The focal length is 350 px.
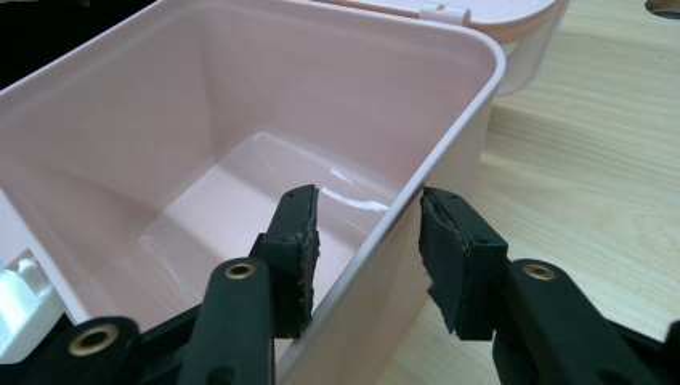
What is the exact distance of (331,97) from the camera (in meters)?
0.223

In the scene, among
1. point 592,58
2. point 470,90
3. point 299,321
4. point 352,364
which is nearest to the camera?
point 299,321

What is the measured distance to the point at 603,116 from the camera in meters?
0.259

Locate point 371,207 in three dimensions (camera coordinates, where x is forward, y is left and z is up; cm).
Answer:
(24.4, -2.2, -1.1)

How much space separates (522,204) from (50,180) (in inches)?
11.47

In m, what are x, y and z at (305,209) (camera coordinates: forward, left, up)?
(0.084, 0.008, -0.004)

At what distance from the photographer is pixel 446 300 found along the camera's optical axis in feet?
0.258

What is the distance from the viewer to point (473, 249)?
68mm

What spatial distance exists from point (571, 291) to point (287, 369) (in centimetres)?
5.3

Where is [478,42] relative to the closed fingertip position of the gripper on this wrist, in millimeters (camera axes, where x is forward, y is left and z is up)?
(16, -43, 62)

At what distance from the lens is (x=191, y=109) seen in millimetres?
259

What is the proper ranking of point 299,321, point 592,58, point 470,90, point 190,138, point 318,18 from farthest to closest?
point 592,58
point 190,138
point 318,18
point 470,90
point 299,321

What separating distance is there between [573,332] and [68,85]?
0.252m

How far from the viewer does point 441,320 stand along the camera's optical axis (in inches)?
7.57

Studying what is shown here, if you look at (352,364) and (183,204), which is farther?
(183,204)

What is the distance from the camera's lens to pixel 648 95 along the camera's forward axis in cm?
26.3

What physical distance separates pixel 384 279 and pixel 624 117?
26.7 cm

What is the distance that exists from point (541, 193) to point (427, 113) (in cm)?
10.8

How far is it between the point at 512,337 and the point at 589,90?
0.951ft

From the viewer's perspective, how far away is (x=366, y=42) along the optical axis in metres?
0.174

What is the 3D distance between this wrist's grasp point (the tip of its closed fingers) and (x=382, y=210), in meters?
0.130

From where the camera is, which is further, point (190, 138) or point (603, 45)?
point (603, 45)

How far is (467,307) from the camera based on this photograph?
7.2 cm

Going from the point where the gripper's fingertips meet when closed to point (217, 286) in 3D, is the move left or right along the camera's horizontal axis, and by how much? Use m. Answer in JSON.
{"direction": "left", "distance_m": 0.031}

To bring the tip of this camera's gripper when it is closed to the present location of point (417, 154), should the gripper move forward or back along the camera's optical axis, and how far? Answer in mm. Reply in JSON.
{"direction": "forward", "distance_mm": 97}

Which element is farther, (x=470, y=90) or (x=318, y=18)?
(x=318, y=18)

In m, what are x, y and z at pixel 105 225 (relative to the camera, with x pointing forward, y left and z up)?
(0.239, 0.162, -0.023)
